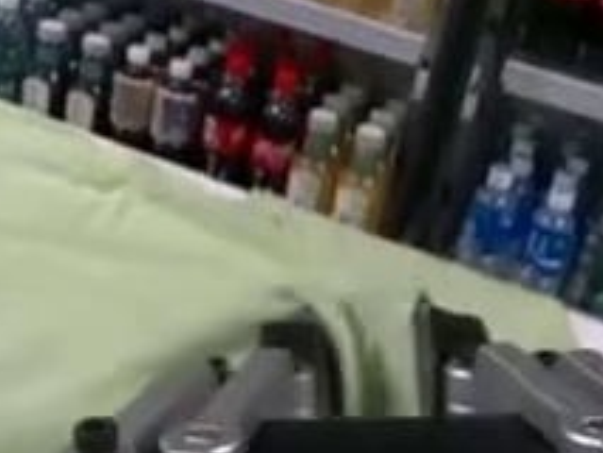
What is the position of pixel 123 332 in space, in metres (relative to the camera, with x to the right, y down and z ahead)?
(-0.076, 0.044, 0.409)

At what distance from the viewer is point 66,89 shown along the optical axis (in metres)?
1.402

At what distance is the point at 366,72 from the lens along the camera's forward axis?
4.596 ft

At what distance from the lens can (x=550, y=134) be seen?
4.451 feet

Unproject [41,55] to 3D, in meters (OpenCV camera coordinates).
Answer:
(-0.384, -0.254, 1.383)

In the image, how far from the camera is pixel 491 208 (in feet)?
4.022

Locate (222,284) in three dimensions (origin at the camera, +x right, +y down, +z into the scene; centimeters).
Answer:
(-3.7, 2.6, 44.8)

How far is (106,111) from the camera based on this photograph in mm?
1388

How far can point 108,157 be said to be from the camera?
533 mm

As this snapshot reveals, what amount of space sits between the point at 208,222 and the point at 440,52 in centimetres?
66.6

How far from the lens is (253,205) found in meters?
0.511

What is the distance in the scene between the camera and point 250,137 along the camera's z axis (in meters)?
1.317

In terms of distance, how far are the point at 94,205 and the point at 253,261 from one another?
0.293ft

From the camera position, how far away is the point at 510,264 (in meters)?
1.239

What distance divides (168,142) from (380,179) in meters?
0.312
